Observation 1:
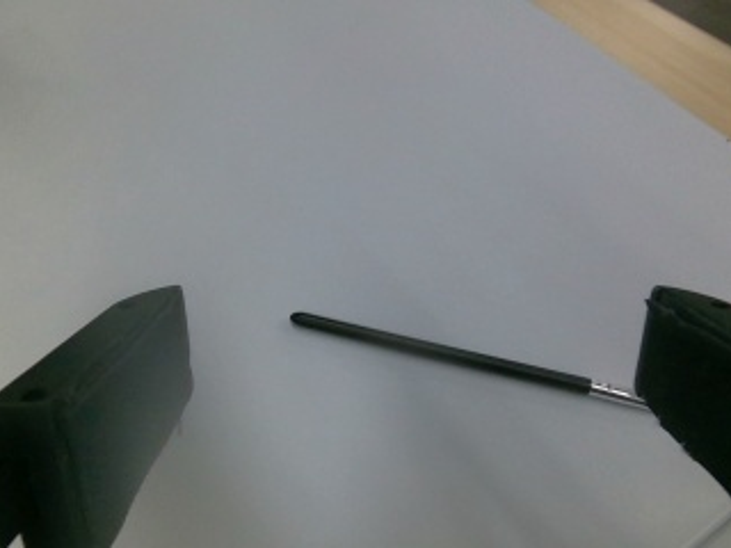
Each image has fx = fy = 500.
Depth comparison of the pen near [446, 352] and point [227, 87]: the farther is point [227, 87].
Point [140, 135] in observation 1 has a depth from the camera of 0.255 m.
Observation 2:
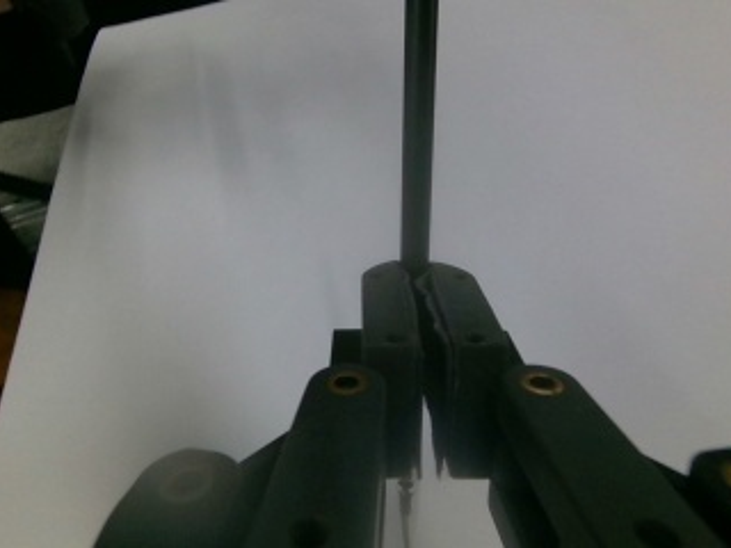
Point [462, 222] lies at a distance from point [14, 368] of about 0.239 m.
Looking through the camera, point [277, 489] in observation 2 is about 0.050 m away.
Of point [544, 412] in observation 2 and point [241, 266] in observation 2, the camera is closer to point [544, 412] in observation 2.
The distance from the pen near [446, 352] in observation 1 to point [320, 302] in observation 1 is 0.054 m.
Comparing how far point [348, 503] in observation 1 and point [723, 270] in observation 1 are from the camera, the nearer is point [348, 503] in observation 1.
